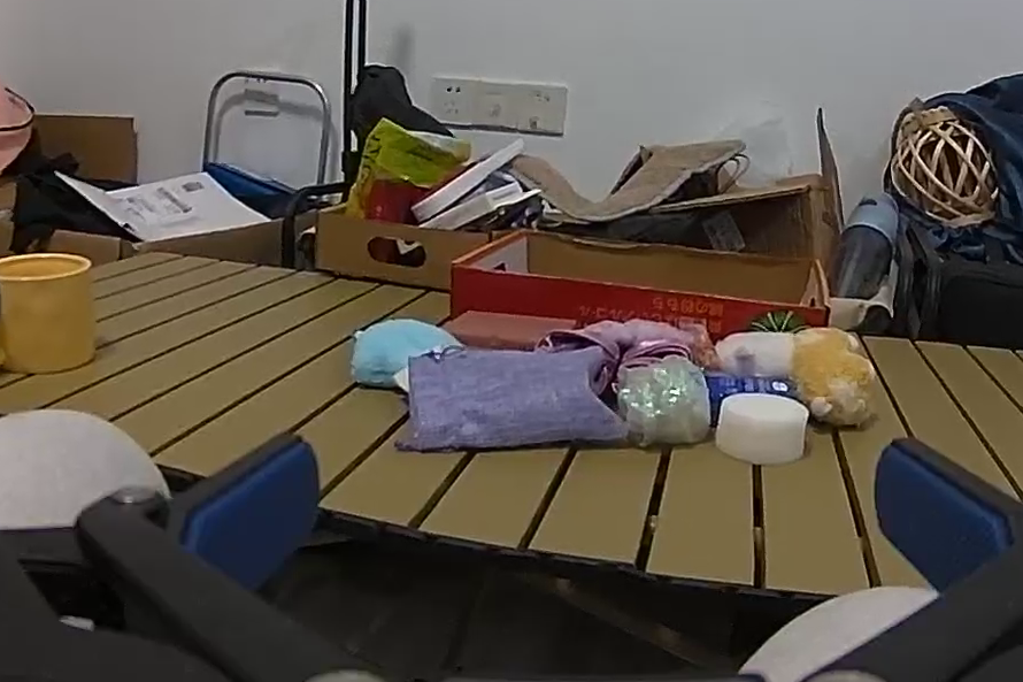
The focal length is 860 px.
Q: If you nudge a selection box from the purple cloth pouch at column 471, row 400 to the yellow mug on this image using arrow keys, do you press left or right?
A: left
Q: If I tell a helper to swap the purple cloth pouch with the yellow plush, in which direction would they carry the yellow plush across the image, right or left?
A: left
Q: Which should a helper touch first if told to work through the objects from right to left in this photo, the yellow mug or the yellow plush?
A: the yellow plush
